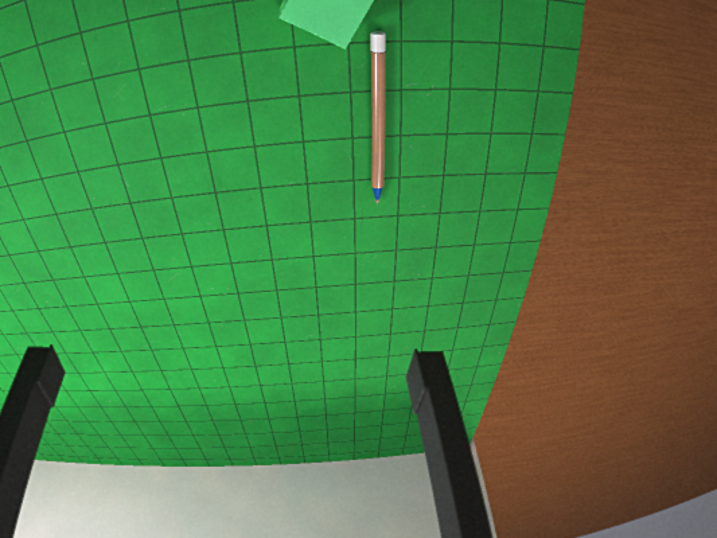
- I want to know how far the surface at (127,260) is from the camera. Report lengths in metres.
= 0.42
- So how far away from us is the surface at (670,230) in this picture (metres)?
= 1.39
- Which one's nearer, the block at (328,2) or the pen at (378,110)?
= block
